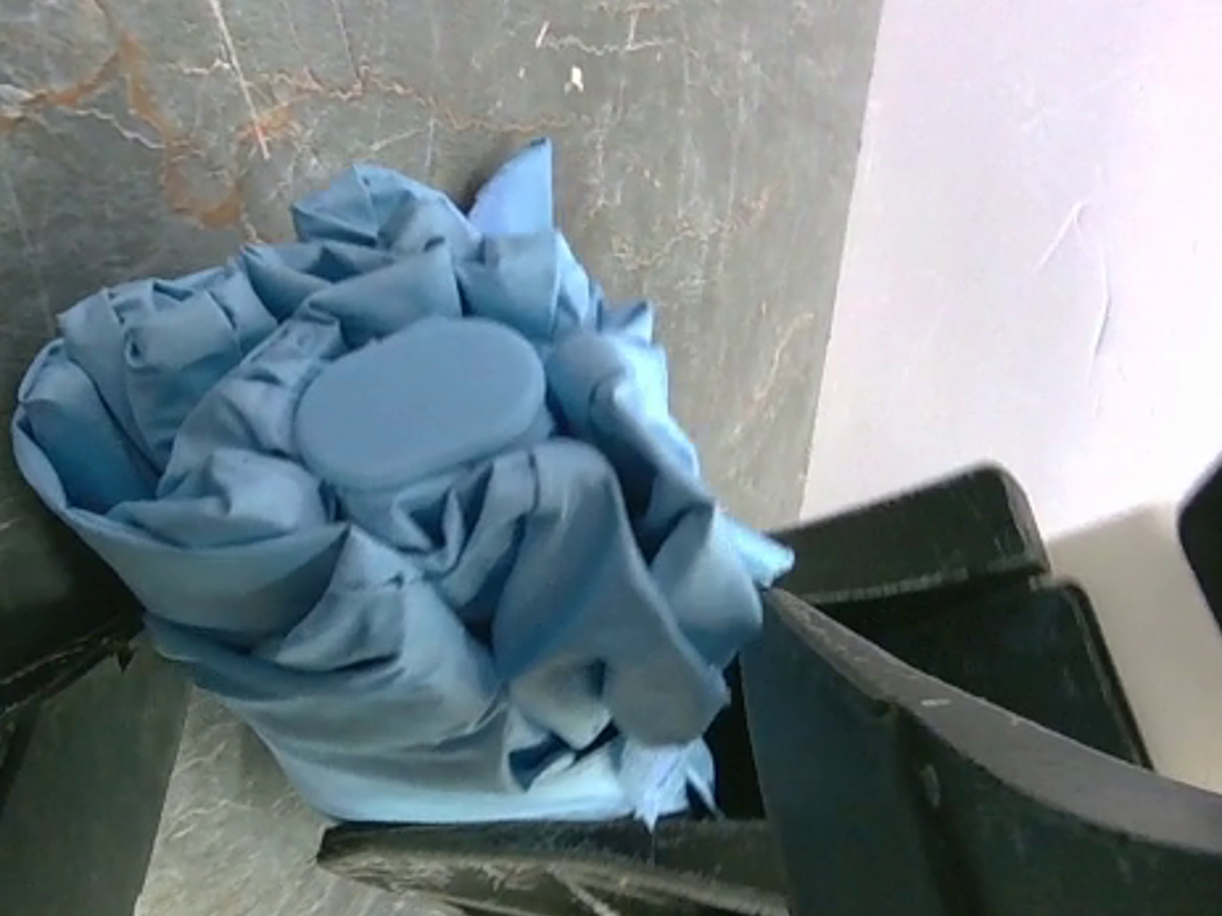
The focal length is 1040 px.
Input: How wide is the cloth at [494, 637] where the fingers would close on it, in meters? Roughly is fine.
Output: about 0.06 m
